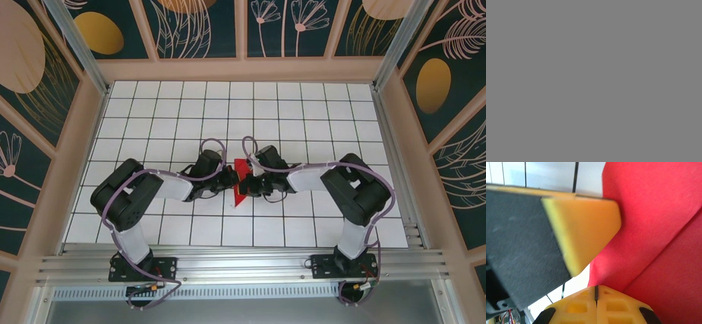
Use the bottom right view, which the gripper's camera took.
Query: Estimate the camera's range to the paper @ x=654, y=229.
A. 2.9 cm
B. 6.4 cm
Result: B.
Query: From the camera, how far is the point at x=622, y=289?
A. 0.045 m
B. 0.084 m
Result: B.
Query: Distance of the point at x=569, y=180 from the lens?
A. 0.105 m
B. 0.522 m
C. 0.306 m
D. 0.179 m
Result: A.
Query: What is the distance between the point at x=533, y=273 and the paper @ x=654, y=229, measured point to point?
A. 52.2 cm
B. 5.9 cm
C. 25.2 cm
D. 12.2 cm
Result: B.
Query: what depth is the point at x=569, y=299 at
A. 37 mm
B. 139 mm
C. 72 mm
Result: C.
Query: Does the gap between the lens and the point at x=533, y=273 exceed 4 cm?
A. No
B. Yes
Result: B.
